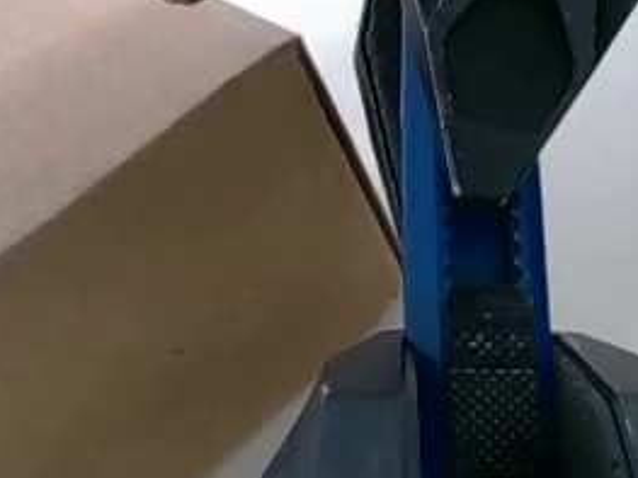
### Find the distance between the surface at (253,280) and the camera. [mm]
160 millimetres, roughly.

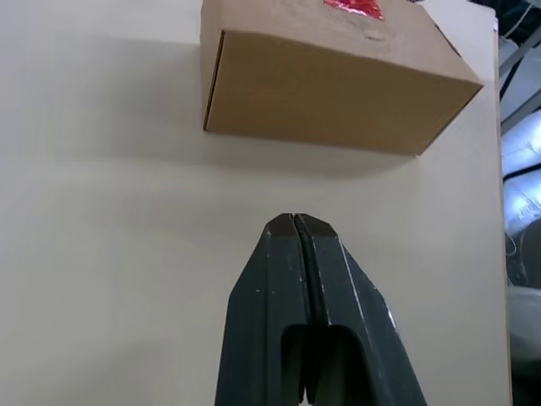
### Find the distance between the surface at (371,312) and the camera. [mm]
61 millimetres, roughly.

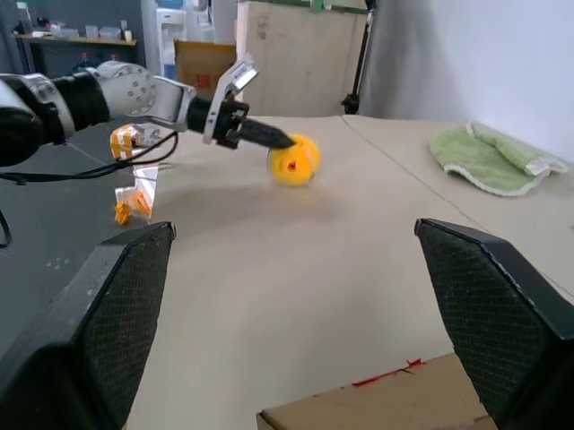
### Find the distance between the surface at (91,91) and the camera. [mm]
360 millimetres, roughly.

